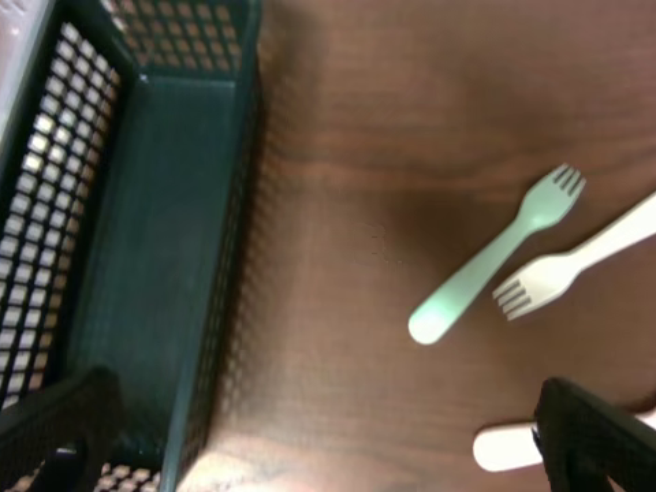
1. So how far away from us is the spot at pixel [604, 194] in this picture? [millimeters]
It's about 295 mm away.
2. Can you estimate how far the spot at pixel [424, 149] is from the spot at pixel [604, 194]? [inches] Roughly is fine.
About 5 in.
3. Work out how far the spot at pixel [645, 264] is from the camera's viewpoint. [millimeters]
Approximately 284 mm.
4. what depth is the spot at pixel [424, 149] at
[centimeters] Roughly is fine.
31 cm, roughly.
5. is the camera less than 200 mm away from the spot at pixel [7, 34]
No.
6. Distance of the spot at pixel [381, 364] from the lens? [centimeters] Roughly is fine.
The camera is 28 cm from the spot at pixel [381, 364].
